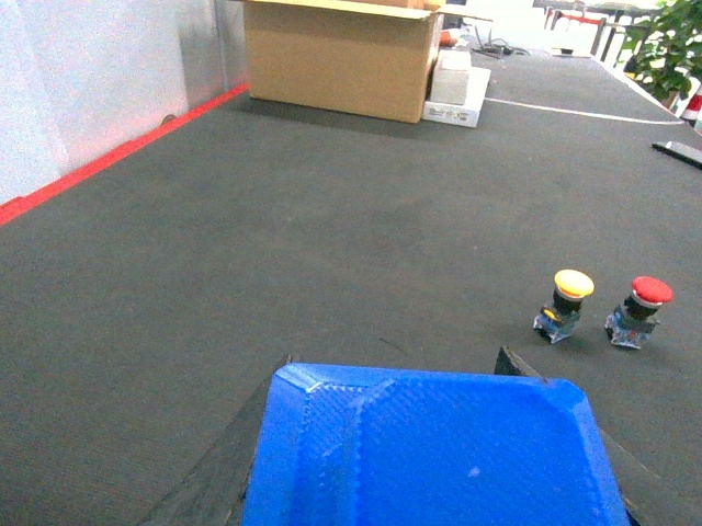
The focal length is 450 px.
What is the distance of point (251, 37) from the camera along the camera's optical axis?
1075 mm

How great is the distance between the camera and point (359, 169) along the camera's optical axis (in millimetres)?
859

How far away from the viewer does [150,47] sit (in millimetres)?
905

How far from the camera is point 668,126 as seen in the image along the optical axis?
1288 millimetres

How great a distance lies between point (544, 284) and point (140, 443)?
49.8 cm

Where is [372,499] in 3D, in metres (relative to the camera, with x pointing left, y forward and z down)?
(-0.001, 0.054, 0.028)

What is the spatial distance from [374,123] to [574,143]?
49.8cm

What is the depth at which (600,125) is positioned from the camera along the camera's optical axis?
124.6 centimetres

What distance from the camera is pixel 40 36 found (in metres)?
0.665

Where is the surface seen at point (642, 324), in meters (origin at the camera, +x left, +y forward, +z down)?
(-0.304, 0.479, 0.056)

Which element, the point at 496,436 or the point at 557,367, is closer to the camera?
the point at 496,436

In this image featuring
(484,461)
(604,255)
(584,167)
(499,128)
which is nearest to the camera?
(484,461)

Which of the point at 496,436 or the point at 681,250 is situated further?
the point at 681,250

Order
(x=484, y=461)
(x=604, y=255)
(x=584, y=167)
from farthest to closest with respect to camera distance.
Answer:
(x=584, y=167), (x=604, y=255), (x=484, y=461)

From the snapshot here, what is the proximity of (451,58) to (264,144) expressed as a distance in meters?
0.619

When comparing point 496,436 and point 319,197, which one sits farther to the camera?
point 319,197

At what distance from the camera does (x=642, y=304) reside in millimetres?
466

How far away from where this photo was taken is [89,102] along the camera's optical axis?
779mm

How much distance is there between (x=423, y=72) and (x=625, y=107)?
0.816m

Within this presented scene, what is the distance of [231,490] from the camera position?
6.2 cm

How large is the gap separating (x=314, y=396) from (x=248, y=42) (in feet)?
3.960

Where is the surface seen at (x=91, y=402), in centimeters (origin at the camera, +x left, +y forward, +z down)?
(24.3, 39.8, 11.7)

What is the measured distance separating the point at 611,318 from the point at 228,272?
462mm
